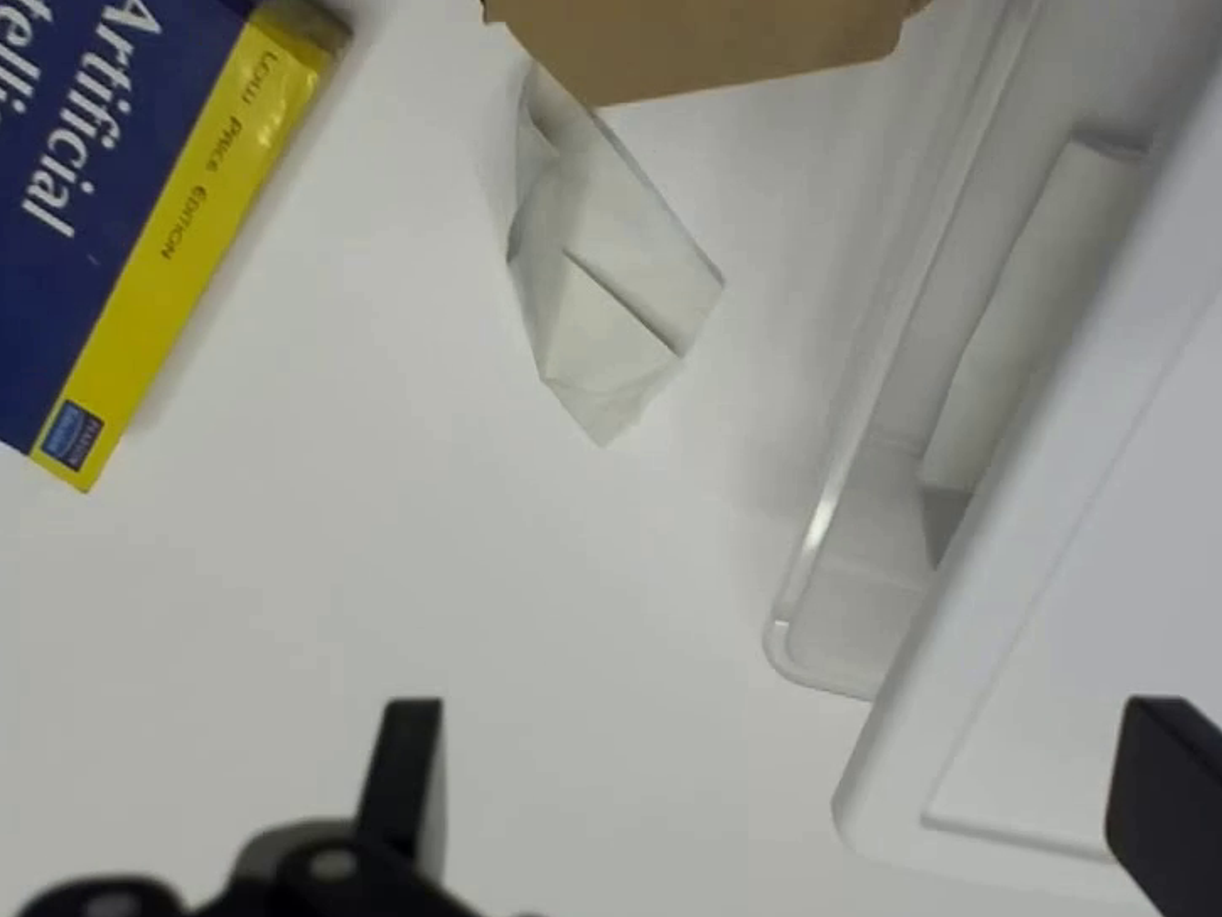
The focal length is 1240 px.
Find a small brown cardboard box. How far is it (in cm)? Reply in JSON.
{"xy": [634, 48], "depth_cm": 33.0}
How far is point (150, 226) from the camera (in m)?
0.383
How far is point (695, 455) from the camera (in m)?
0.461
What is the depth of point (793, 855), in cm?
58.1
